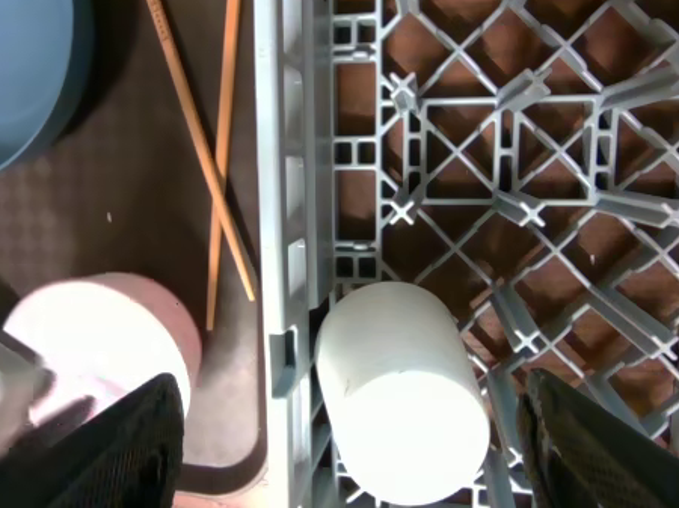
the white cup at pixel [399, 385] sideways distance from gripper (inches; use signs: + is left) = -0.8
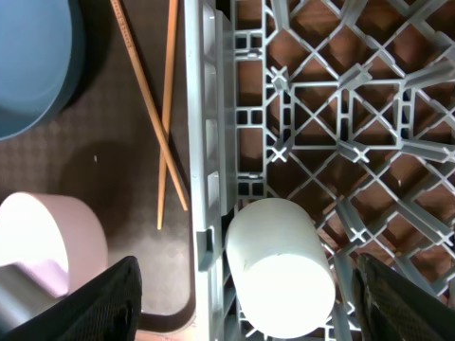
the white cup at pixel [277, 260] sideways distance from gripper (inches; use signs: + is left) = -0.8
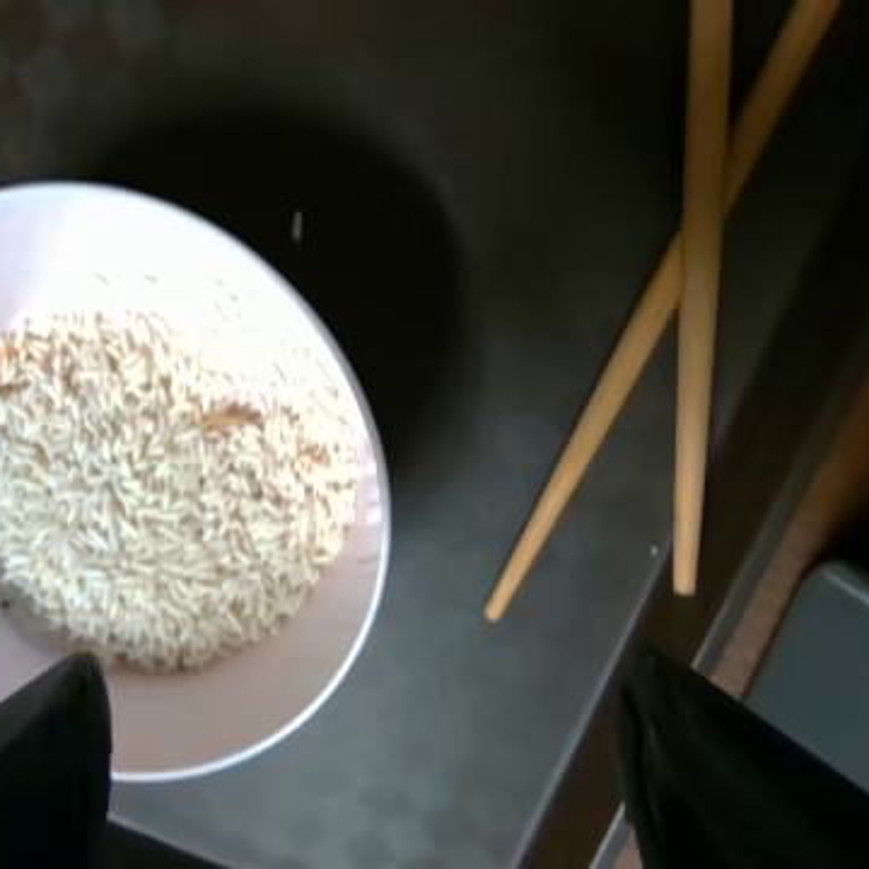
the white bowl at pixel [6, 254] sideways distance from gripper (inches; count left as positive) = 2.7
